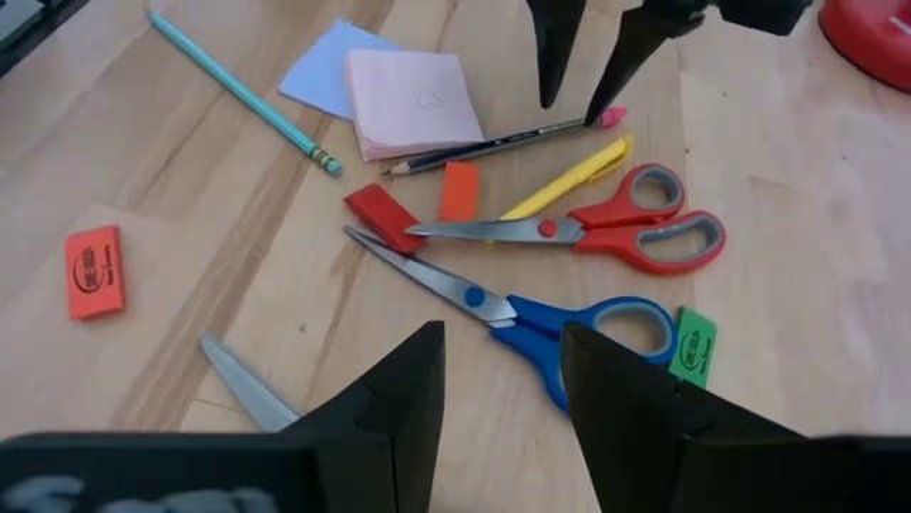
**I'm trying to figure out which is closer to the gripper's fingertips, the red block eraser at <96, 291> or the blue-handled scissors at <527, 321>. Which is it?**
the blue-handled scissors

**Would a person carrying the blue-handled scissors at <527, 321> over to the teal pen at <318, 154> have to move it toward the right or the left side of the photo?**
left

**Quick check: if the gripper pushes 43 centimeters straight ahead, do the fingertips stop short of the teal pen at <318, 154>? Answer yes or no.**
no

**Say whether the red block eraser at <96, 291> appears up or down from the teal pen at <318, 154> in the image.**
down

